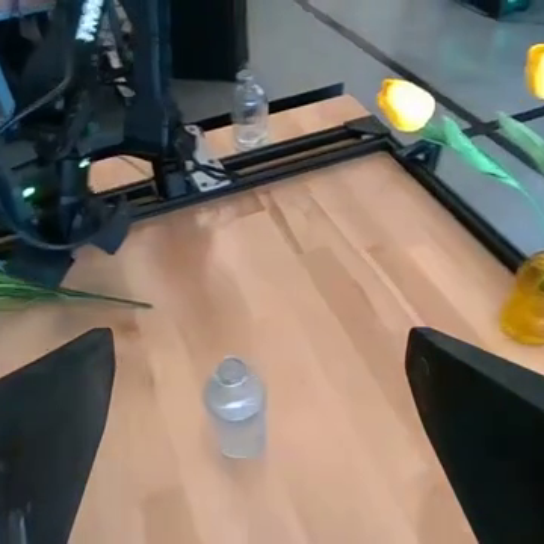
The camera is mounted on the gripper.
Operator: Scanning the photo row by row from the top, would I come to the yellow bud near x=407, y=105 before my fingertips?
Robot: yes
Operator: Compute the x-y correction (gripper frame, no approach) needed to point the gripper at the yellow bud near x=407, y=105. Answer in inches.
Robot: 5.6 in right, 1.7 in up
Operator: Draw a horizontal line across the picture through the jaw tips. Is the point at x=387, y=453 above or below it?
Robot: below
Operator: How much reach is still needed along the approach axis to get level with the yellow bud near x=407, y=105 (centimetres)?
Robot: 31.5 cm
